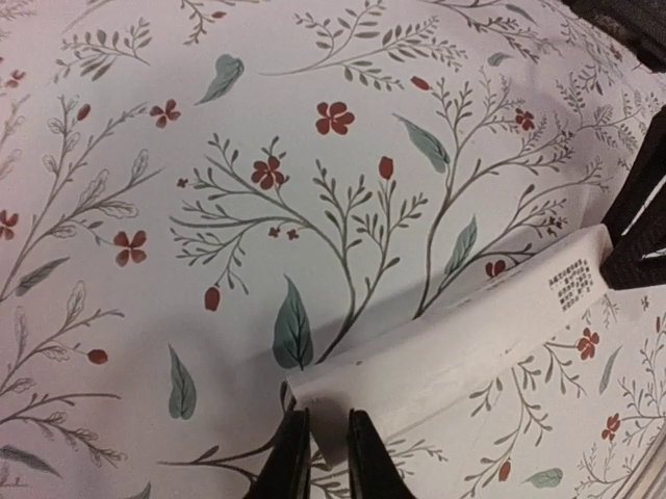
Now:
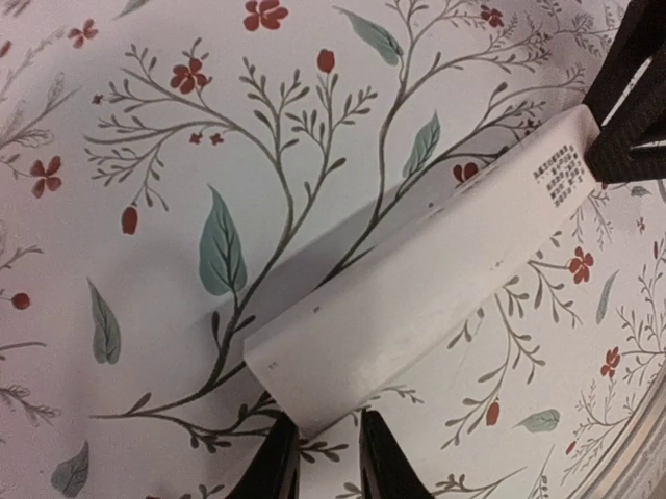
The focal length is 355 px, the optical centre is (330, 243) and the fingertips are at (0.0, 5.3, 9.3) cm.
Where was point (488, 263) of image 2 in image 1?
[499, 349]
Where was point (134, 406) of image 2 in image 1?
[201, 456]
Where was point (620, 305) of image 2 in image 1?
[622, 376]
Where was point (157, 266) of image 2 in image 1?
[236, 341]
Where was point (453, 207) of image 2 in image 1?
[478, 300]
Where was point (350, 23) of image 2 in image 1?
[406, 131]
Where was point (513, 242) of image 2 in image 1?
[522, 335]
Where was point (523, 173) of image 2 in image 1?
[541, 279]
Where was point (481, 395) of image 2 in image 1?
[495, 455]
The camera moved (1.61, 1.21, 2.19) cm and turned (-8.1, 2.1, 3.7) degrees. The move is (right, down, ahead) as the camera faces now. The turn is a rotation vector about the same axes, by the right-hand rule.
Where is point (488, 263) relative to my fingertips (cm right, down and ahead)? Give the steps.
Same point in image 1: (499, 349)
Lens distortion: too large to triangulate
Depth by eye ≈ 9.4 cm
Right of the camera ≈ 4.5 cm
Down from the camera ≈ 0.6 cm
Offset = (right, down, depth) − fingertips = (4.5, 0.6, 9.4) − (0.0, 5.3, 9.3) = (4.5, -4.7, 0.1) cm
Is that point where the fingertips would close? no
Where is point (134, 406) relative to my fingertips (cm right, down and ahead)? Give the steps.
Same point in image 1: (201, 456)
Lens distortion: too large to triangulate
Depth by eye ≈ 9.3 cm
Right of the camera ≈ -6.2 cm
Down from the camera ≈ 5.2 cm
Offset = (right, down, depth) − fingertips = (-6.2, 5.2, 9.3) − (0.0, 5.3, 9.3) = (-6.2, -0.1, 0.0) cm
Is that point where the fingertips would close? no
